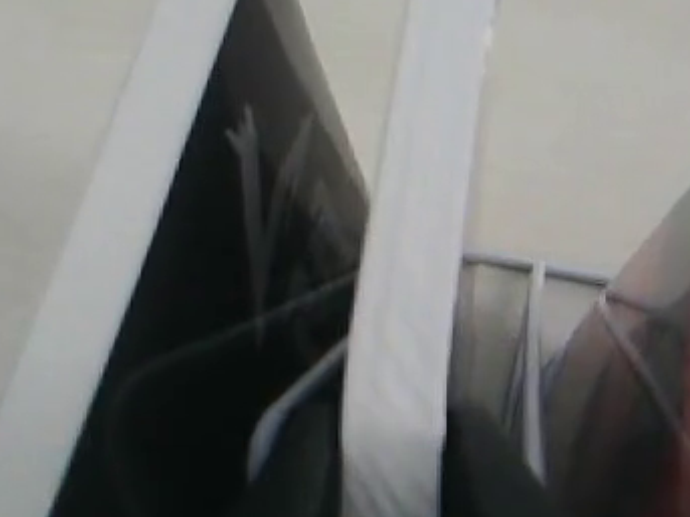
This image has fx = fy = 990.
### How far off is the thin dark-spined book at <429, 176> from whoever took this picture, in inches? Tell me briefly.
Roughly 4.5 inches from the viewpoint.

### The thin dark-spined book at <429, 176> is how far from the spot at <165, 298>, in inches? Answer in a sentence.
It comes to 1.5 inches.

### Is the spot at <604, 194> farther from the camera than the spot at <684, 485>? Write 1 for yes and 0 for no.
1

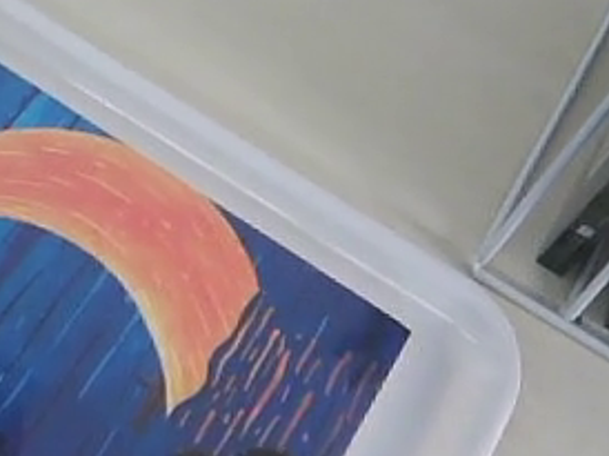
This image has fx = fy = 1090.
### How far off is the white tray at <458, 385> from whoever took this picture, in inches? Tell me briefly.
Roughly 14.0 inches from the viewpoint.

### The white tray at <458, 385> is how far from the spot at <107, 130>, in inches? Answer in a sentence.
It comes to 5.6 inches.

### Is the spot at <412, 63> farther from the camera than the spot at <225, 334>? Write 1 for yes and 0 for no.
1

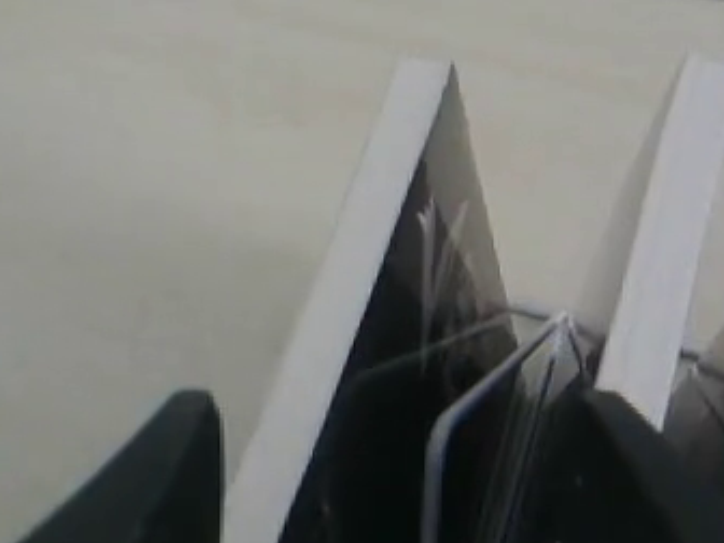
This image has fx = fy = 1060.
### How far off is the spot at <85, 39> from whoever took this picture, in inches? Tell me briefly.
Roughly 18.9 inches from the viewpoint.

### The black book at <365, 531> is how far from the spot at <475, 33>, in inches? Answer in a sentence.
It comes to 11.4 inches.

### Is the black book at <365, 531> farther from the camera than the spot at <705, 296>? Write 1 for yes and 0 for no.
0

